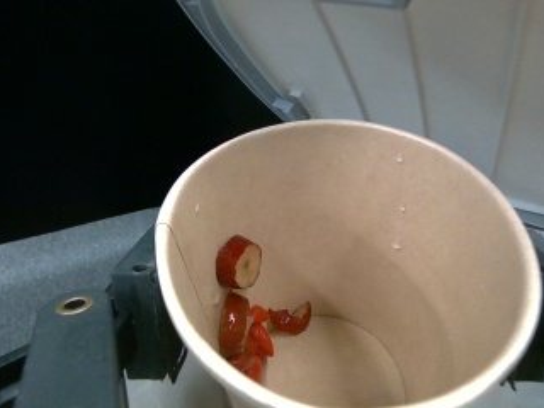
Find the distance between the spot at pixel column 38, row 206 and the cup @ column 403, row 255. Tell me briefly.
I get 1.105 m.
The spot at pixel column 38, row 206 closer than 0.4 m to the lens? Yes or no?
no
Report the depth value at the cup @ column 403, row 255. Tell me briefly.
0.116 m or so.
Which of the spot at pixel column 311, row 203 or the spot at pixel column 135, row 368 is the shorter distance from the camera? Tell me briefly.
Going with the spot at pixel column 135, row 368.
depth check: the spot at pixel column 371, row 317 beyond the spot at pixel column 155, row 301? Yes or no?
yes
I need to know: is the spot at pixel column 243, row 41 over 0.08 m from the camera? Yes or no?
yes
